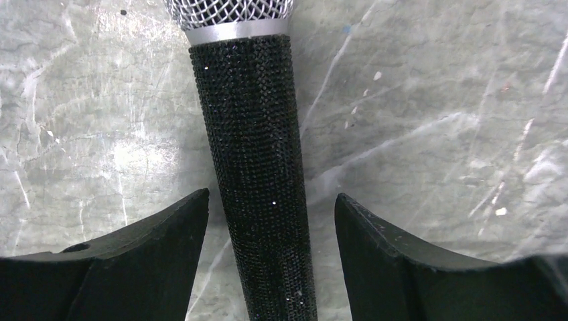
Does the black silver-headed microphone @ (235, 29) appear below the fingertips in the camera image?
No
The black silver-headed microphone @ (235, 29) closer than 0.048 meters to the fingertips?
No
